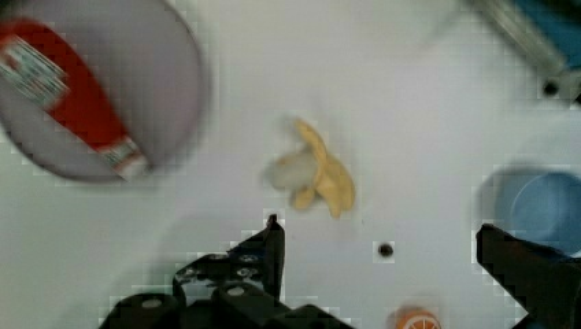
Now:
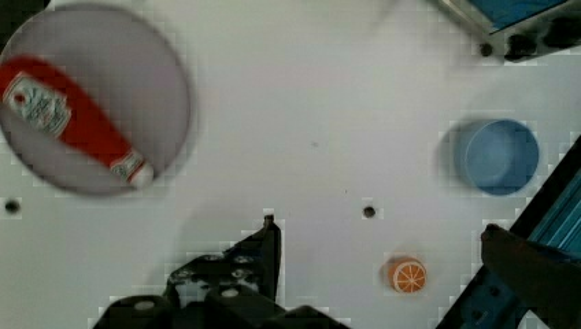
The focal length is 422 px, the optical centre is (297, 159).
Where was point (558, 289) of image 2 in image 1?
on the gripper
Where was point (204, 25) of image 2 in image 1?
out of view
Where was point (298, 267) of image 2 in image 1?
hidden
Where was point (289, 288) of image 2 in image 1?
hidden
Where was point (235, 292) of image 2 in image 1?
on the gripper
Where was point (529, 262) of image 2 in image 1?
on the gripper
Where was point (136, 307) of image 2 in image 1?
on the gripper
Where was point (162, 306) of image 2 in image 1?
on the gripper
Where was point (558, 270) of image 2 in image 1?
on the gripper
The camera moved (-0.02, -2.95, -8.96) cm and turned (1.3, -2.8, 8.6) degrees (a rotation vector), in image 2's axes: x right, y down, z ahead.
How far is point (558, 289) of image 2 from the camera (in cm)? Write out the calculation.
In image 1: it moves with the camera, so can't triangulate
Depth by eye ≈ 12.3 cm
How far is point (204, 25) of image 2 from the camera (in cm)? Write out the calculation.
In image 1: out of view, so can't triangulate
Depth by eye ≈ 48.8 cm
